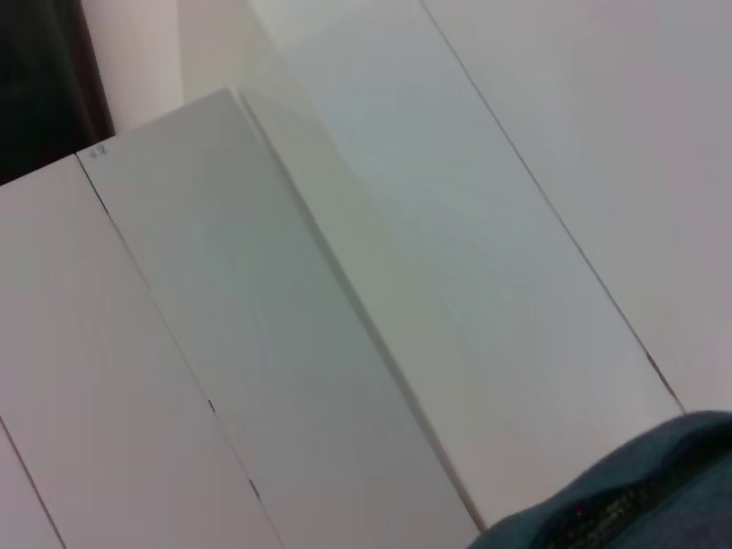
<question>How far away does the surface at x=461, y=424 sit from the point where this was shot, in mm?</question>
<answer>around 1214 millimeters</answer>
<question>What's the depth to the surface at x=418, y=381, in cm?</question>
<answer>around 132.2 centimeters</answer>
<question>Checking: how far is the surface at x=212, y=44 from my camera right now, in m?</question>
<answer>around 1.465 meters</answer>
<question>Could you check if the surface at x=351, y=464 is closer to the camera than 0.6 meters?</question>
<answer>nope</answer>
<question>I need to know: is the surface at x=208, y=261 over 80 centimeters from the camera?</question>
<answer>yep</answer>
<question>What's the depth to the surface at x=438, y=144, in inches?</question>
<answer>around 32.7 inches</answer>
